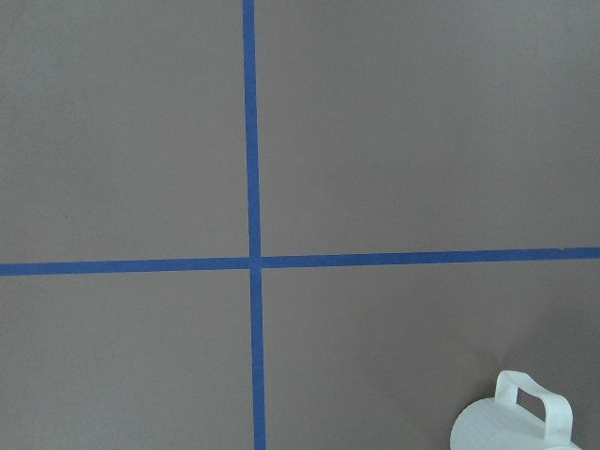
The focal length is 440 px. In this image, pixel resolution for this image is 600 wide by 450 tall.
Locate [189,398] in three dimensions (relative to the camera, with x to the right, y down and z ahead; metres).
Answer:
(-0.094, 0.146, 0.371)

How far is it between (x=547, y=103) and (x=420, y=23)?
0.430 feet

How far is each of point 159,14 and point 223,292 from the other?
0.245 metres

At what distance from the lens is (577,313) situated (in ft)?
1.246

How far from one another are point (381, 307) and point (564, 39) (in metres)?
0.286

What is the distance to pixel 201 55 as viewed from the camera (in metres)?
0.374

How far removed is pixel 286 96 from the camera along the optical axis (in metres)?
0.375

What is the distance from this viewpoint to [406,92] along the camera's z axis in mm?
378

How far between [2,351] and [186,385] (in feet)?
0.520

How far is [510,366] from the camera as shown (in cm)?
37.8

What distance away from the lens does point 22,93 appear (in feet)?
1.214

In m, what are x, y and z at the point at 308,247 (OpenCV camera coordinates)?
(0.007, 0.017, 0.375)

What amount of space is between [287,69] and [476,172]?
187 millimetres

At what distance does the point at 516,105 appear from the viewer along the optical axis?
1.248ft

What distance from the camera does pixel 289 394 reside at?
0.373 meters

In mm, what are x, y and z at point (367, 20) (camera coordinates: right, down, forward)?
(58, -180, 378)

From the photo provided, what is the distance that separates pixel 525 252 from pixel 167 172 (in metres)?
0.317

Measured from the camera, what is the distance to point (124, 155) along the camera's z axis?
1.219 ft
